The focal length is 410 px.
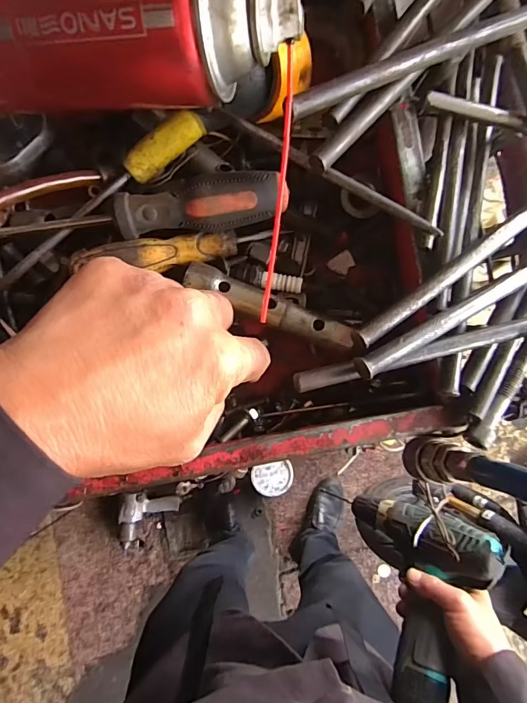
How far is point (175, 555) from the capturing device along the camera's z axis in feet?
4.181

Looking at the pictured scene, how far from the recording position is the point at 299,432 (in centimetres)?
21.1

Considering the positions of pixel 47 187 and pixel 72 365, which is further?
pixel 47 187

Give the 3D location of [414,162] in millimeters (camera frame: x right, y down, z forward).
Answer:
(79, -99, 209)

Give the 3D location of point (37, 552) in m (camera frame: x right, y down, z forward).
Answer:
(-0.693, 0.614, 1.262)

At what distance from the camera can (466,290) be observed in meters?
0.208

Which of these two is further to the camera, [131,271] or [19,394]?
[131,271]

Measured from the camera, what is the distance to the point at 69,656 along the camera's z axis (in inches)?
49.47

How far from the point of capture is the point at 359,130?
0.619 feet

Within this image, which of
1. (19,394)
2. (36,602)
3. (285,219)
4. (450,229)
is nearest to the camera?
(19,394)

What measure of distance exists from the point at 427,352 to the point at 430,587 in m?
0.367

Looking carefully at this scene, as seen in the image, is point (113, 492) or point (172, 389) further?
point (113, 492)

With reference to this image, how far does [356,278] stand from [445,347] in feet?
0.296

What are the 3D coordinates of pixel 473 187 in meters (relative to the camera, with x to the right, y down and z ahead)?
(0.113, -0.089, 0.215)

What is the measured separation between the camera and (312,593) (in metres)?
0.750

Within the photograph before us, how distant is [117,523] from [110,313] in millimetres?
1231

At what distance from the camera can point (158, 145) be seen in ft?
0.724

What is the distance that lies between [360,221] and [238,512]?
1186mm

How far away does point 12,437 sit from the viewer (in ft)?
0.461

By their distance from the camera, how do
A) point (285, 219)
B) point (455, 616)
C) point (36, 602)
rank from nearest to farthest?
point (285, 219) → point (455, 616) → point (36, 602)

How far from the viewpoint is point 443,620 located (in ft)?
1.397

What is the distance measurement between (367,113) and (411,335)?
4.25 inches

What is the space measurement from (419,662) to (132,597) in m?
1.105
